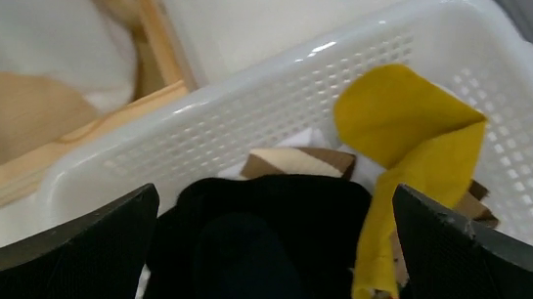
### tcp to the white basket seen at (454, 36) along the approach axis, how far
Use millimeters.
Looks like 154 millimeters.

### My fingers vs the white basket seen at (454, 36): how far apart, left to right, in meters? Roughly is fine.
Close to 0.13 meters right.

